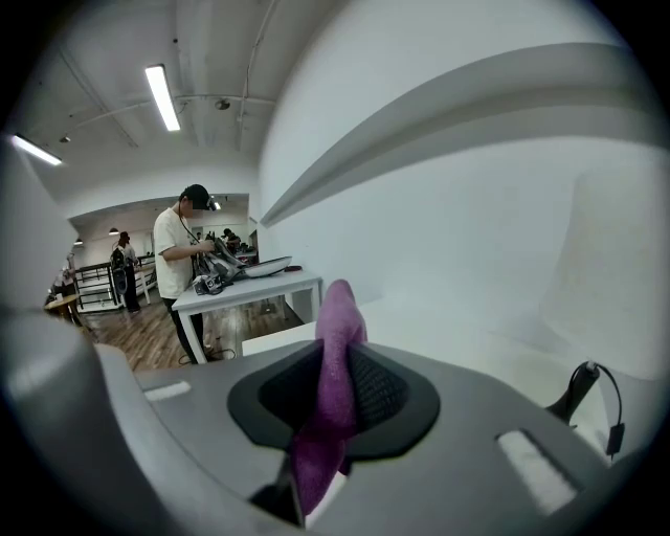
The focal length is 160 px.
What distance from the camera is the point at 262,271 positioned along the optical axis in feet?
4.081

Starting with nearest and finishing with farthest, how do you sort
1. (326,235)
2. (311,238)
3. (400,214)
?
(400,214) < (326,235) < (311,238)

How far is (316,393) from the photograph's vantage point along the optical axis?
0.084 m

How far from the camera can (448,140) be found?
1.202 ft

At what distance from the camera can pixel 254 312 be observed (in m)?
2.139

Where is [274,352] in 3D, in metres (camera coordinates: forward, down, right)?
(0.084, 0.052, -0.038)

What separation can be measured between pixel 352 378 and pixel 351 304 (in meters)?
0.054

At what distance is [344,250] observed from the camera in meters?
0.910

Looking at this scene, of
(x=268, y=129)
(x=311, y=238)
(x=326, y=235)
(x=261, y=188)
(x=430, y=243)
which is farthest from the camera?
(x=261, y=188)

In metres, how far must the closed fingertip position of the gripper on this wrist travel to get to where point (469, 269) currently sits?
0.488

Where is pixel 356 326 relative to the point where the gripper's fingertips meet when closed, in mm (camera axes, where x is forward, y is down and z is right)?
(2, -9, 20)

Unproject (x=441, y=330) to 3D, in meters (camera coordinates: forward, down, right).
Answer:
(0.414, 0.201, 0.313)

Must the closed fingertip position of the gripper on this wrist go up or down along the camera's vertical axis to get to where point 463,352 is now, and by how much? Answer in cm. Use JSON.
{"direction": "down", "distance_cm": 16.7}

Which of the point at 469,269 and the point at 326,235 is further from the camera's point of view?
the point at 326,235

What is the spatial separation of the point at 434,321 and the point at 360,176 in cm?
72.0

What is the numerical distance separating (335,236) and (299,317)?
4.186 feet

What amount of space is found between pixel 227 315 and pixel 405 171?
2707 millimetres

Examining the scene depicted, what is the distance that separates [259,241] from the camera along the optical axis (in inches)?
123.41

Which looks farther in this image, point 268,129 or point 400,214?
point 268,129

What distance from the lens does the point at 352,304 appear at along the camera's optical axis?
0.403 ft

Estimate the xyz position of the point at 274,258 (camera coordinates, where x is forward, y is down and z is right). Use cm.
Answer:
(252.4, -11.0, -106.9)

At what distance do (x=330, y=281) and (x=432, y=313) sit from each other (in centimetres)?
71.1

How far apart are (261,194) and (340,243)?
7.649ft

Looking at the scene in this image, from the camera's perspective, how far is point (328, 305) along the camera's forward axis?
0.123 m

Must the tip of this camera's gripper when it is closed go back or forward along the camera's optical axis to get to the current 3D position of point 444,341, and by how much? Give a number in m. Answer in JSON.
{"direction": "forward", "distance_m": 0.252}

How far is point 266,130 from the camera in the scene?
2.032 m
